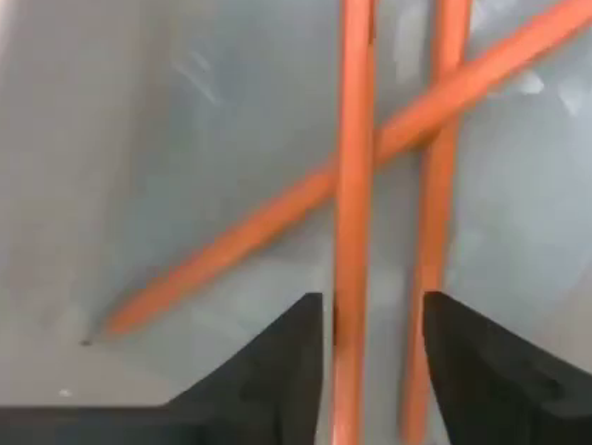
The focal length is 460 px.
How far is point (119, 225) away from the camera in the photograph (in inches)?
5.00

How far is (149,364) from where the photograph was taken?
0.472 ft

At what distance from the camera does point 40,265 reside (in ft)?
0.439

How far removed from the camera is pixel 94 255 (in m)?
0.132

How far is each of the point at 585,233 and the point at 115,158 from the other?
125 mm

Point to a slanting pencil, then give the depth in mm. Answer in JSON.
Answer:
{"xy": [301, 212], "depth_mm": 114}

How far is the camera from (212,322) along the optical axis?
0.445 ft

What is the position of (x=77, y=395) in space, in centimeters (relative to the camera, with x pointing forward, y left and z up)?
(14.9, 6.9, -5.5)

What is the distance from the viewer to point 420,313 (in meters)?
0.120

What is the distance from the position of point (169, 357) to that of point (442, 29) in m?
0.117

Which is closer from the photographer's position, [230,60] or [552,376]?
[552,376]

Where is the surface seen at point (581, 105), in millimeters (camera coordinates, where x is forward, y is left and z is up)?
(108, -70, 29)

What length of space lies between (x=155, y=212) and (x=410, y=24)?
78 mm

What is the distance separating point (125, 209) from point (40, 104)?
3.2cm

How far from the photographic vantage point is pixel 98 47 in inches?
4.44

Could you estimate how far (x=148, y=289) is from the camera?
0.132 metres

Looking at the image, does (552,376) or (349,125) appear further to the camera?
(349,125)

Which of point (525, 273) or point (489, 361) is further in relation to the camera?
point (525, 273)
